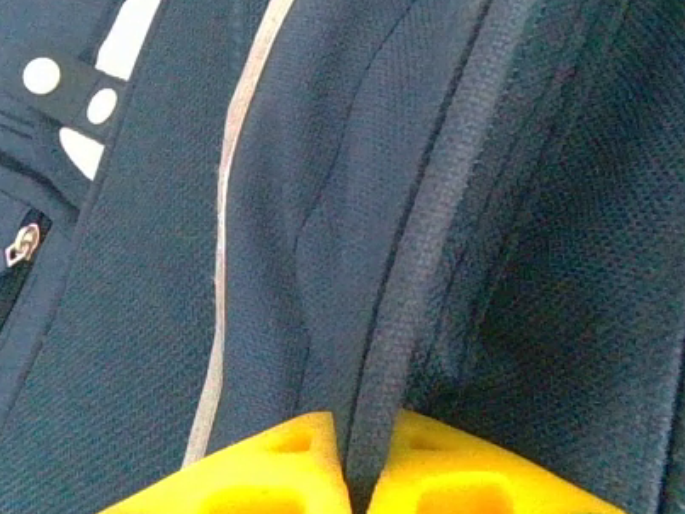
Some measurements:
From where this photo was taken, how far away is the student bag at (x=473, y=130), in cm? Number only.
7.3
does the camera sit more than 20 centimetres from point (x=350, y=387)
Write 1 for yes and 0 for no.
0
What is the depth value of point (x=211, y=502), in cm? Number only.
7.1
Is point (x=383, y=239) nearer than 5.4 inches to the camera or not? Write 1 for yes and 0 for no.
1
